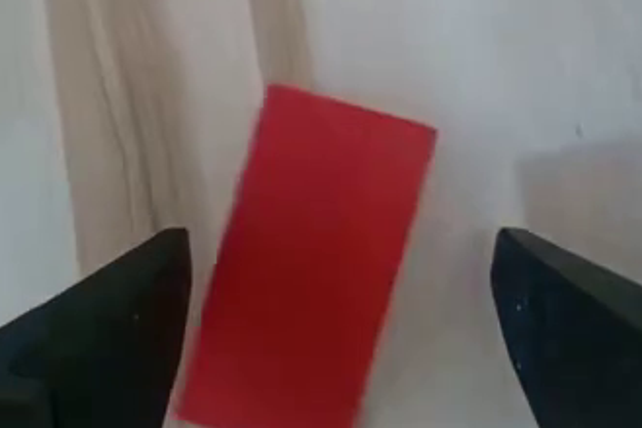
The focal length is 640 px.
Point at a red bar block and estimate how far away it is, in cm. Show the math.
Position in the image: (309, 276)
Endpoints: (219, 251), (389, 302)
Size in pixels = √((389 - 219)² + (302 - 251)²) = 177 px
True size ≈ 2.9 cm
Distance from the camera = focal length × true size / size in pixels = 640 × 2.9 / 177 = 10.5 cm
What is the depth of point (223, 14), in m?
0.115
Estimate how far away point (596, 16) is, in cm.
10.7
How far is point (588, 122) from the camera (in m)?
0.106
